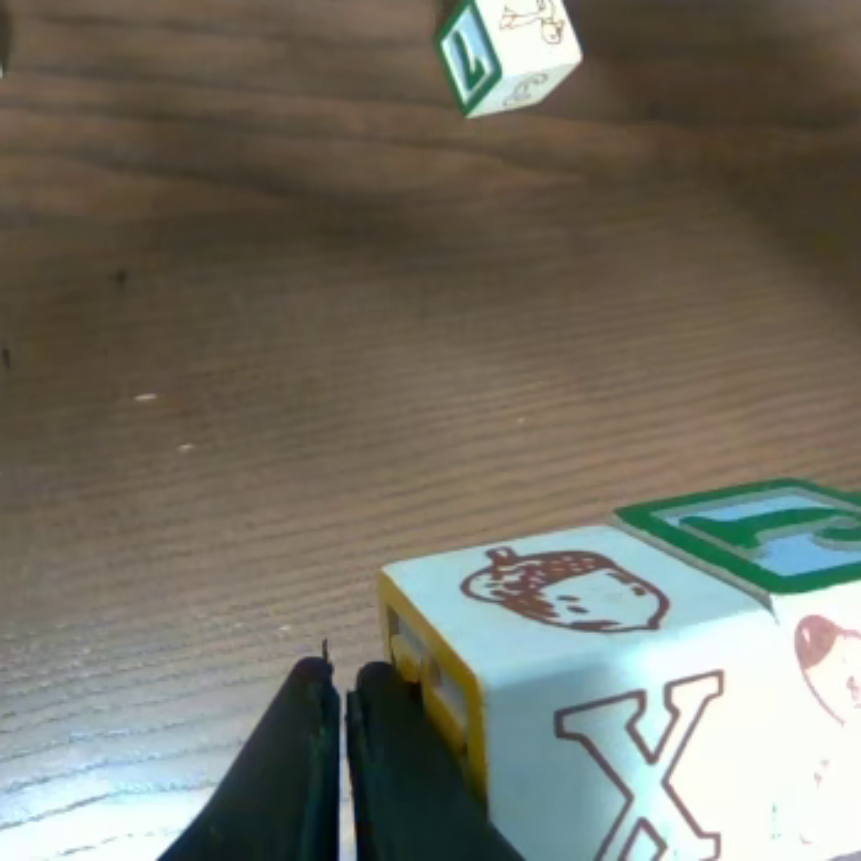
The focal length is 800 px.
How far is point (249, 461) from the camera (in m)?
0.23
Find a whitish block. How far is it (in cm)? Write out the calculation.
Position in the image: (505, 40)
Opposite edges: (445, 65), (572, 23)
Span in pixels = sqrt((572 - 445)^2 + (65 - 23)^2) = 134 px
Physical span ≈ 4.1 cm
Depth = focal length * physical span / span in pixels = 800 * 4.1 / 134 = 24.5 cm
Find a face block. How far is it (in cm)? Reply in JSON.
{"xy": [594, 655], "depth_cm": 8.1}
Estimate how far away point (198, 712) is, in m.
0.22
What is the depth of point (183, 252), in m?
0.23
